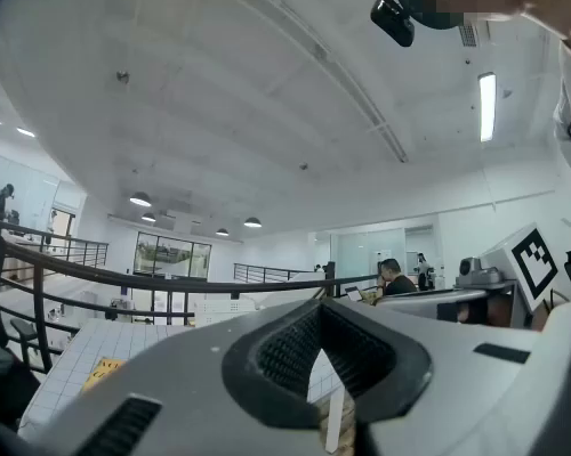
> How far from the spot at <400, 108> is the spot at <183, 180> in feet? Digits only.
19.8
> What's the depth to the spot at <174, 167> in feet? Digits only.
14.6
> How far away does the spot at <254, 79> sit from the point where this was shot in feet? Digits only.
6.5
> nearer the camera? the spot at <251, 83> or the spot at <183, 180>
spot at <251, 83>
